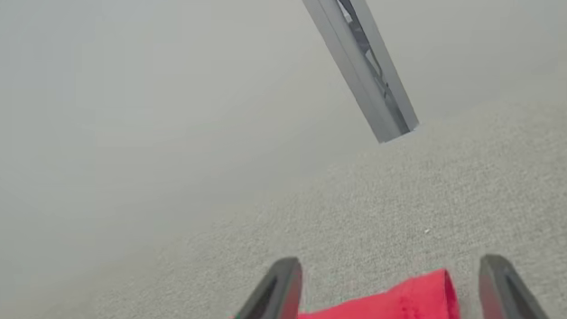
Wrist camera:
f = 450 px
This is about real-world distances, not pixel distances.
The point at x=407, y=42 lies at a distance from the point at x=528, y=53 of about sixteen centimetres.
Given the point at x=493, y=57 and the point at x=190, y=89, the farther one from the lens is the point at x=190, y=89.
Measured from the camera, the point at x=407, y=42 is fifty-nine centimetres away.
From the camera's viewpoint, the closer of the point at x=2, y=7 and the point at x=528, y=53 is the point at x=528, y=53.
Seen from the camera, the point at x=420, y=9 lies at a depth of fifty-seven centimetres.
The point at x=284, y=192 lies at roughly thirty-six centimetres from the camera.
